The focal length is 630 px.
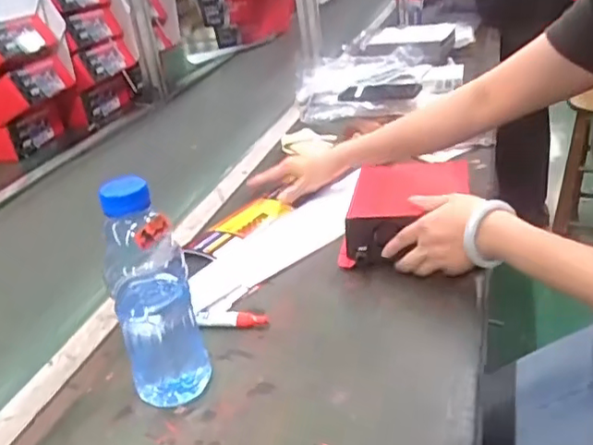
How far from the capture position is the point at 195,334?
22.77 inches

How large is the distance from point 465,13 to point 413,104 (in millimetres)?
926

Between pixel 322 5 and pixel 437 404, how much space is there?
1.994m

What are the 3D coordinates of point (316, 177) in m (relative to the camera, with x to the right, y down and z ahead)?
(0.029, -0.064, 0.904)

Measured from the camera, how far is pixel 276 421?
1.780 ft

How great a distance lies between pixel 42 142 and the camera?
125.8 centimetres

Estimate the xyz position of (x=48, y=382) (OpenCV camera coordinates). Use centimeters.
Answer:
(-24.4, 15.8, 62.0)

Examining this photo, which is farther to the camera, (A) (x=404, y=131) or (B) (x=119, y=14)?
(B) (x=119, y=14)

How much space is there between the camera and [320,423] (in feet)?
1.737

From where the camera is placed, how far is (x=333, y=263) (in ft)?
2.479

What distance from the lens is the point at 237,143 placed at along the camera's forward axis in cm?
130.8

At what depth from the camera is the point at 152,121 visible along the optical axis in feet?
4.978

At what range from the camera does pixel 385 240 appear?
719mm

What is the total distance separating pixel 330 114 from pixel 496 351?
3.280ft

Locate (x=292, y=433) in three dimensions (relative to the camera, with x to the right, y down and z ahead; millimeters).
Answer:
(-3, 176, 524)

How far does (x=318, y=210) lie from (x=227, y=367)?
349 millimetres

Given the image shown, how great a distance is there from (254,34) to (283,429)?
178.4cm

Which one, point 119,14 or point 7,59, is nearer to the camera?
point 7,59

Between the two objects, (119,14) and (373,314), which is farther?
(119,14)

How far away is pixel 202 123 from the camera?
142.9cm

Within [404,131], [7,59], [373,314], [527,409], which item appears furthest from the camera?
[7,59]

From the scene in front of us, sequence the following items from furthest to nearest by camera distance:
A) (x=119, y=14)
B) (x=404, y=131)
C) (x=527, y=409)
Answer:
(x=119, y=14) → (x=404, y=131) → (x=527, y=409)

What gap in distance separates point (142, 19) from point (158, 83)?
0.159m
